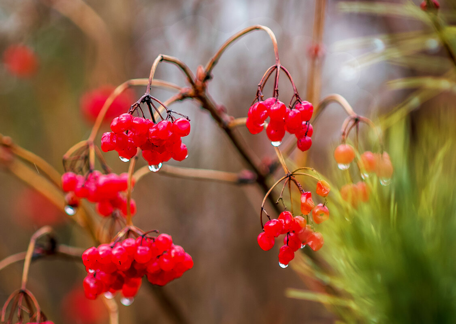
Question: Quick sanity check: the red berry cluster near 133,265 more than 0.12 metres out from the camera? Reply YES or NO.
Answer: YES

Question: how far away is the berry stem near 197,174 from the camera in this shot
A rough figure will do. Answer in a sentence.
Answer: It's about 0.29 metres away.

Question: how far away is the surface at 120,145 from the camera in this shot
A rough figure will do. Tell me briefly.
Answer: Somewhere near 0.20 metres.

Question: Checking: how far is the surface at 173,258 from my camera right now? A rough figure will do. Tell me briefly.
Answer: Maybe 0.22 metres.

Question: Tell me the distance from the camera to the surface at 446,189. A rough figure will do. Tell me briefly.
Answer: Maybe 0.23 metres.

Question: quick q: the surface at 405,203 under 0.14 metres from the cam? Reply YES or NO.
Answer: NO

